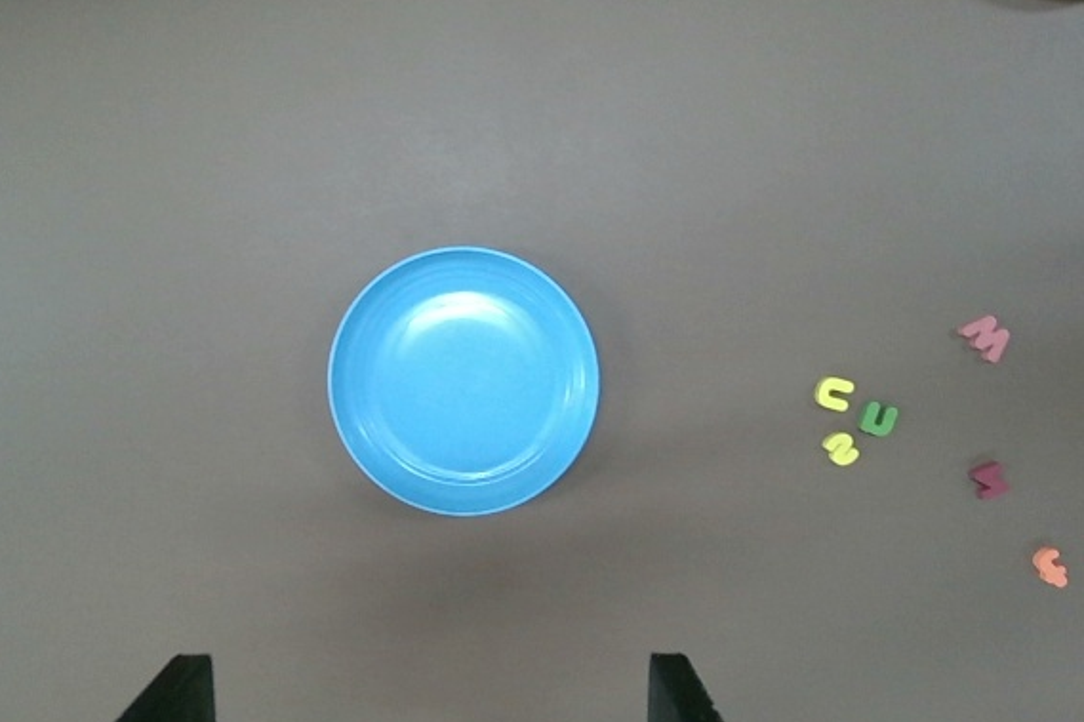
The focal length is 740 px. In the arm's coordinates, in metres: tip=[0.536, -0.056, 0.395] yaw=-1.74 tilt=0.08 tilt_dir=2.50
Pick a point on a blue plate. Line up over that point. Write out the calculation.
Blue plate: pixel (463, 355)
Where the gripper would land: (485, 391)
Offset right in the image ≈ -0.016 m
Offset up in the image ≈ 0.028 m
Image right, in the arm's axes = (cos(yaw), sin(yaw)) = (cos(-1.74), sin(-1.74)) = (-0.168, -0.986)
Image up, in the arm's axes = (-sin(yaw), cos(yaw)) = (0.986, -0.168)
Move = offset right · image right + offset up · image up = -0.016 · (-0.168, -0.986) + 0.028 · (0.986, -0.168) = (0.030, 0.011) m
Goal = tip + move = (0.536, -0.056) + (0.030, 0.011) = (0.566, -0.045) m
Distance to move = √(0.030² + 0.011²) = 0.032 m
Lined up already (within 0.02 m)? 0.032 ≥ 0.02, so no
